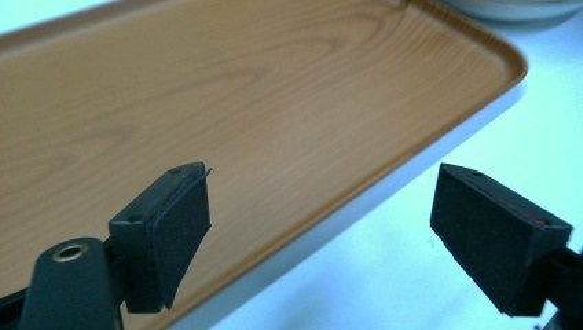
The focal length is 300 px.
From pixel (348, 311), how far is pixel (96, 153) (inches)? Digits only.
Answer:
6.8
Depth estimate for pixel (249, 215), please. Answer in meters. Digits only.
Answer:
0.162
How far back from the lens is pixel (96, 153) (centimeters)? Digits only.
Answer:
18.4
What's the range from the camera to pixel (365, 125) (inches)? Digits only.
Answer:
7.8
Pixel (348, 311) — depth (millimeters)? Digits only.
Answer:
138
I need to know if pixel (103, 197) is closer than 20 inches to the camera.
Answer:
yes
